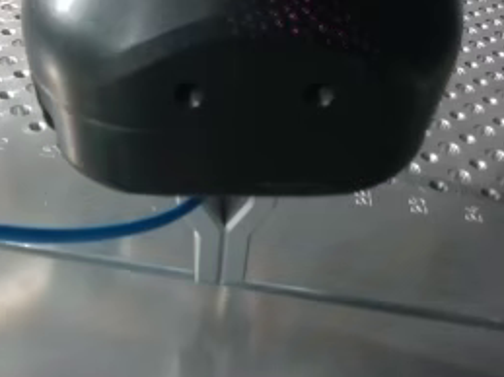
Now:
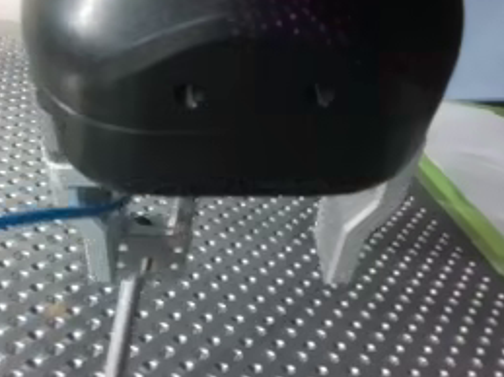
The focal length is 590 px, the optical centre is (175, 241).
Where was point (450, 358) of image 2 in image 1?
out of view
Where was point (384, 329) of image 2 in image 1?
out of view
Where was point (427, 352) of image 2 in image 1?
out of view
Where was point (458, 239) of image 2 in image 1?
out of view
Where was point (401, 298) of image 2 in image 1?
out of view
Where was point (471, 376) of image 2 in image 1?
out of view
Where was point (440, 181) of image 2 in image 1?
out of view
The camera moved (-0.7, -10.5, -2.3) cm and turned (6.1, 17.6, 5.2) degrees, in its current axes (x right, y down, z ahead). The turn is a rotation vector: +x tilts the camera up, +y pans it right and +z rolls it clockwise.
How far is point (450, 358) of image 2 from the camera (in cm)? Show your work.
Match in image 1: out of view, so can't triangulate
Depth ≈ 37.2 cm
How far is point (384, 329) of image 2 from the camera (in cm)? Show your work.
Match in image 1: out of view, so can't triangulate
Depth ≈ 38.3 cm
